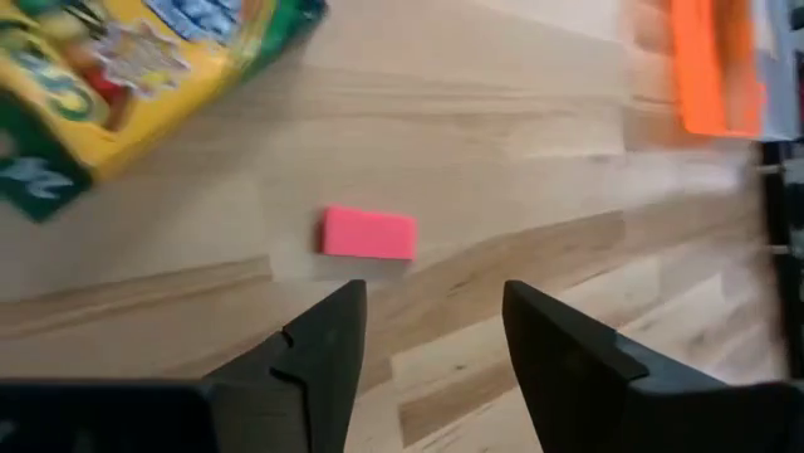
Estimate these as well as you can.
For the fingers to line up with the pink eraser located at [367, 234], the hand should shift 28 millimeters left.
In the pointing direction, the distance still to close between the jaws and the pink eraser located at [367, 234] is 84 millimeters.
